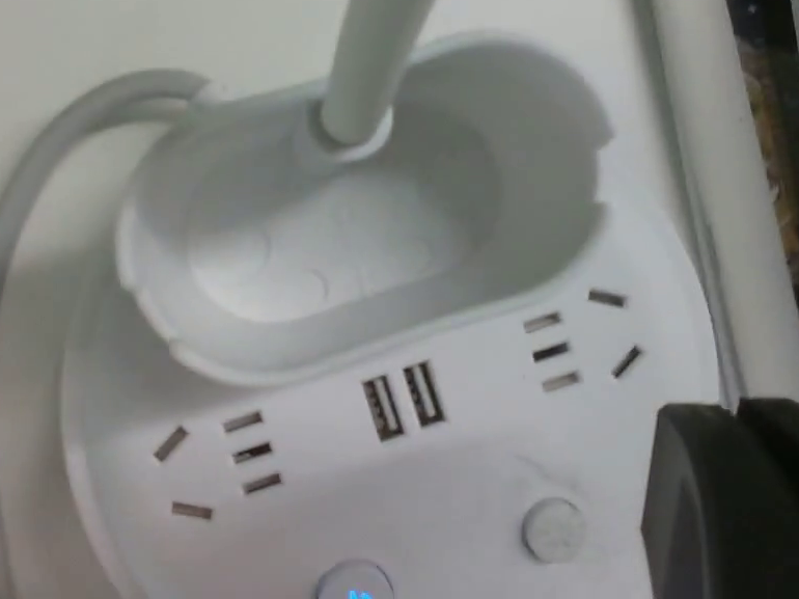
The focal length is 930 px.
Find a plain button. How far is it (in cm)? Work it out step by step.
Position in the image: (552, 526)
Endpoints: (522, 530), (585, 530)
Size in the image = 585 - 522 = 63 px
Physical size ~ 1.3 cm
Distance = focal length * physical size / size in the image = 930 * 1.3 / 63 = 19.2 cm
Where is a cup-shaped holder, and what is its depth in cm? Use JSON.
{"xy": [349, 216], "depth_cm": 18.6}
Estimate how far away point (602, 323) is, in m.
0.192
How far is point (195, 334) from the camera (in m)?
0.166
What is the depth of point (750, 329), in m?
0.220
